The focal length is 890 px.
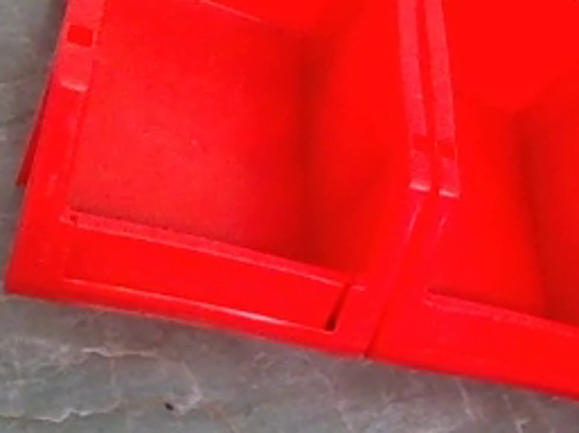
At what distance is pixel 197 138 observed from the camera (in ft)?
1.17

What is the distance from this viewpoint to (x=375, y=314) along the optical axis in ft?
0.99

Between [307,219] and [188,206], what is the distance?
0.162ft

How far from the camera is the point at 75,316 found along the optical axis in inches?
11.84

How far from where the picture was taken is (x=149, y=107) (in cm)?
35.5

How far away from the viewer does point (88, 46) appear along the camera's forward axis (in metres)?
0.26

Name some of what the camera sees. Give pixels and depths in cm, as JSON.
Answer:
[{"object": "tray", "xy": [411, 332], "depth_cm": 30.6}]

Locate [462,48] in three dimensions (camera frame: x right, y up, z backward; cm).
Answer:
(8.2, 7.9, -41.7)

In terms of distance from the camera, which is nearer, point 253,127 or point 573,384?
point 573,384

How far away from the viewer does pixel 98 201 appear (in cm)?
32.5

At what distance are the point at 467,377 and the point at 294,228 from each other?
0.09m

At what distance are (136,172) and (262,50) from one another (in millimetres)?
95

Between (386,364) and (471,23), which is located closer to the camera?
(386,364)

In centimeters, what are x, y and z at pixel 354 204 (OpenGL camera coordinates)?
(2.4, 0.4, -32.0)

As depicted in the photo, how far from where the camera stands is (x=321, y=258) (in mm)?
339

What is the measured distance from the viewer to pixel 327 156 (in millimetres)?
353

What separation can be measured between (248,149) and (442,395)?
12.7cm

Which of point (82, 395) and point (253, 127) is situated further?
point (253, 127)
